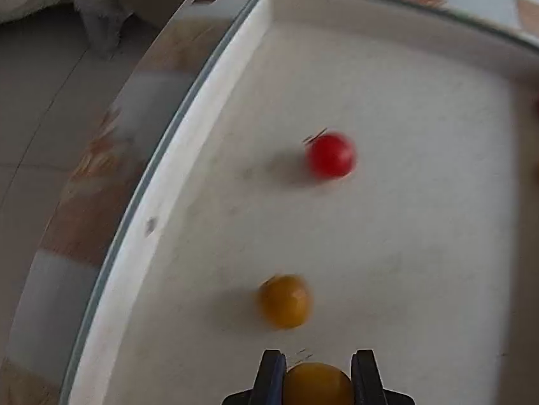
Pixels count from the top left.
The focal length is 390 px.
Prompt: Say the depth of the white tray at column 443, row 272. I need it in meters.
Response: 0.173 meters

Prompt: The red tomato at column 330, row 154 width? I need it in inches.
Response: 0.9 inches

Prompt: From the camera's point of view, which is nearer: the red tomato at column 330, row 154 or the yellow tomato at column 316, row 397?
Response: the yellow tomato

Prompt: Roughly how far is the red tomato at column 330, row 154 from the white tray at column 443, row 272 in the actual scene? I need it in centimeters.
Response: 7.3 centimeters

